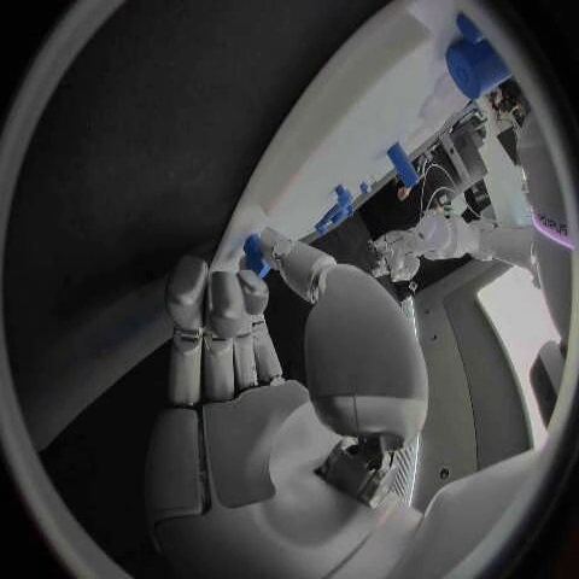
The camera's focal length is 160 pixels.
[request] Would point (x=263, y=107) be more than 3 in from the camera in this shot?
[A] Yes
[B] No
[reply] B
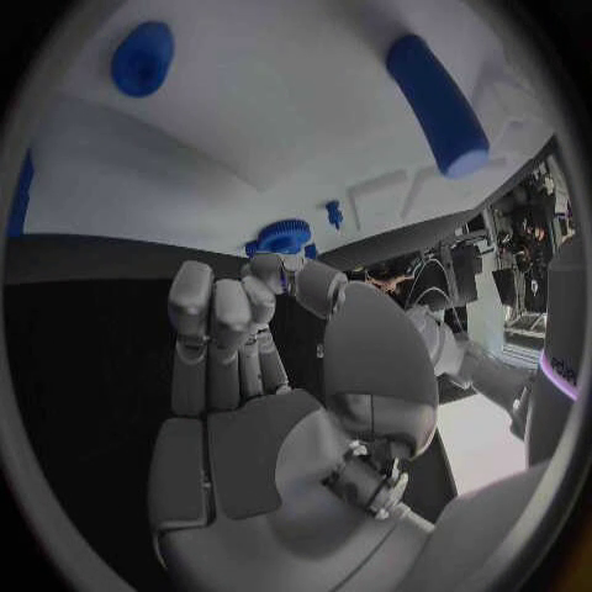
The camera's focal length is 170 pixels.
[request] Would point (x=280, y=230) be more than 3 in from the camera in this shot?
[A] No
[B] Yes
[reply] B
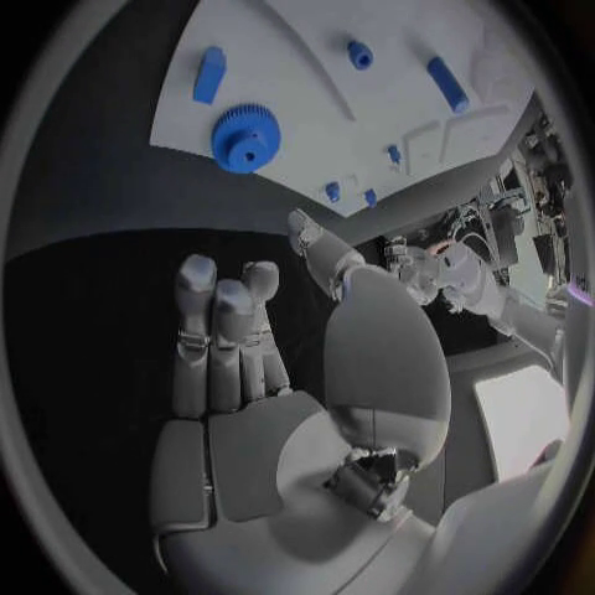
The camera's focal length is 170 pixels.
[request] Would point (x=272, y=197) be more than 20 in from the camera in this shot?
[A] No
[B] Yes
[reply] A
